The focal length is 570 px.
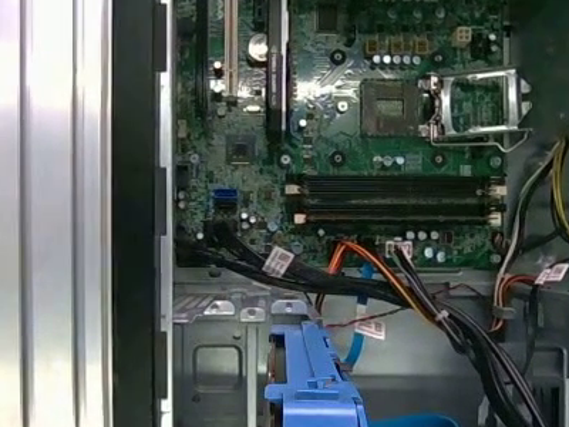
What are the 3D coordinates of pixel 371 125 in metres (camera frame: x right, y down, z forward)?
(0.064, -0.064, 0.423)

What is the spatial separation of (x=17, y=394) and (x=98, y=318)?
8.6 centimetres

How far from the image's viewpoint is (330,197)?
411mm

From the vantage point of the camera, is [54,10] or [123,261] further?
[54,10]

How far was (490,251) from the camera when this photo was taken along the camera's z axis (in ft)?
1.39

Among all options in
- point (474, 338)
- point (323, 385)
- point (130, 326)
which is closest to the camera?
point (323, 385)

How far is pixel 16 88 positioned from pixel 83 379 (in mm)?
228

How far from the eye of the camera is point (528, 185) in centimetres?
42.0

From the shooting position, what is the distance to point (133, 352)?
0.25m

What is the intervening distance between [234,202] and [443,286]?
0.559 ft

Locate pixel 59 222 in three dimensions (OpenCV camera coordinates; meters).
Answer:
(-0.172, 0.007, 0.428)

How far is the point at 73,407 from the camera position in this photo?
0.42 m

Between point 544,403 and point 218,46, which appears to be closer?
point 544,403

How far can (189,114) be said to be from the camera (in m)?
0.42

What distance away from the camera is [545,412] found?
361 mm

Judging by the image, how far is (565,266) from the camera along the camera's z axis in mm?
345

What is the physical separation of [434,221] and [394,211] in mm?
31

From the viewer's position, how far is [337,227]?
0.41 metres

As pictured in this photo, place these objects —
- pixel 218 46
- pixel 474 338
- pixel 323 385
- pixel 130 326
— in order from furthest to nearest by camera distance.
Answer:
pixel 218 46 > pixel 474 338 > pixel 130 326 > pixel 323 385

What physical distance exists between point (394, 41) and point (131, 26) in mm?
229

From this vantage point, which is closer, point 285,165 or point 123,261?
point 123,261

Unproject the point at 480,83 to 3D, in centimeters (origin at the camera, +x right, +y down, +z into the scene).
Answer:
(14.6, -9.7, 42.9)

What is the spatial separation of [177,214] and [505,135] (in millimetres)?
249
